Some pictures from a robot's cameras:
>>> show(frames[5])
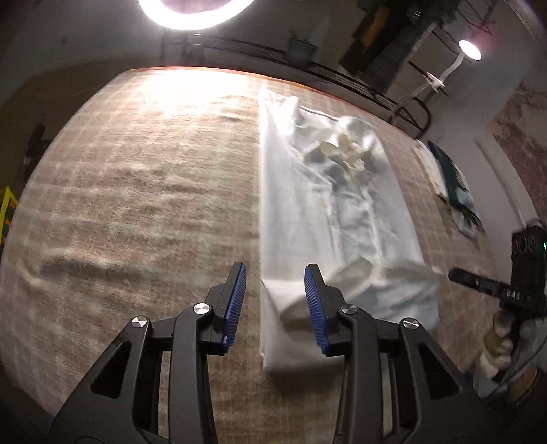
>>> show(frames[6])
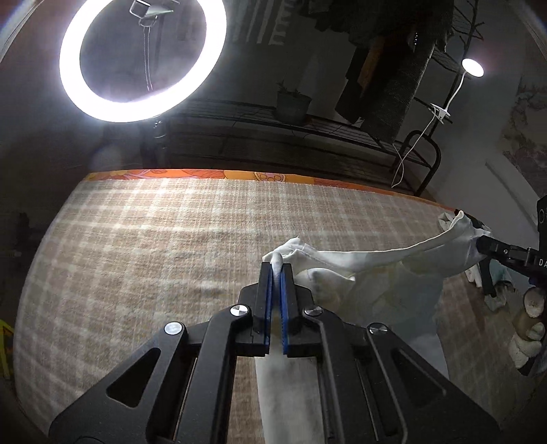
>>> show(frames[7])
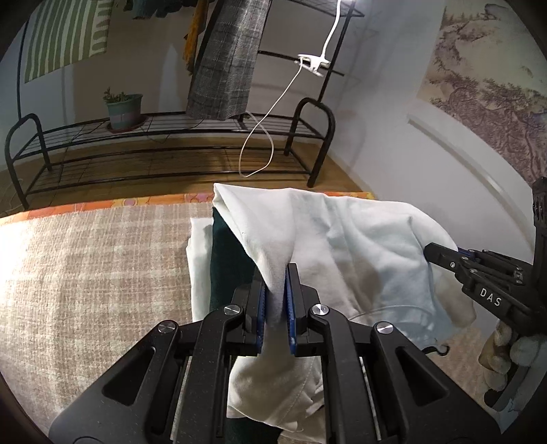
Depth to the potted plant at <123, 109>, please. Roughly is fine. about 531 mm
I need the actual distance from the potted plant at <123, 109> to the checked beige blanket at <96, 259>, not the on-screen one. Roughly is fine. about 647 mm
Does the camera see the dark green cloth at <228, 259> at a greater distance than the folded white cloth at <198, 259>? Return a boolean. false
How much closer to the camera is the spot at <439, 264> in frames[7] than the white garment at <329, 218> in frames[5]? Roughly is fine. 91 mm
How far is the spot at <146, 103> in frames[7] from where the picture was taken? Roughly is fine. about 860 mm
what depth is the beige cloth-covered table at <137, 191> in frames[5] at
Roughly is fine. about 187 mm
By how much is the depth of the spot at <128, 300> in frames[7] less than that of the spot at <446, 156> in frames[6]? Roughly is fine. 934 mm
